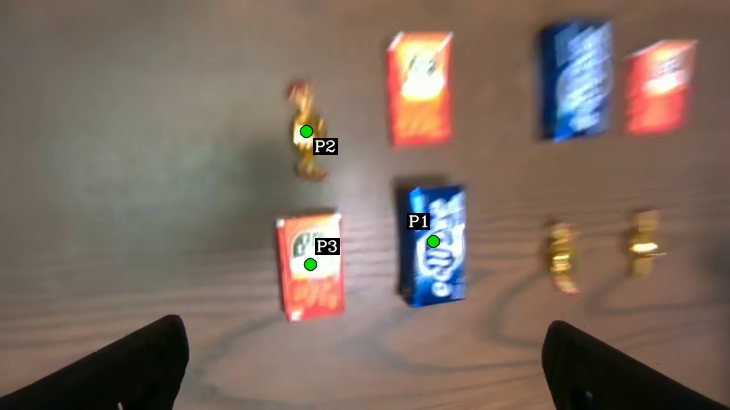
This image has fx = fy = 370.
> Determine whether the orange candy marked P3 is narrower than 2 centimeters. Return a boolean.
false
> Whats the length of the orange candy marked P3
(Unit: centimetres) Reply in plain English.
I'd guess 6.5 centimeters.
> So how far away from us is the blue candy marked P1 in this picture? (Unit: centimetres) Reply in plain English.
22.8 centimeters, roughly.
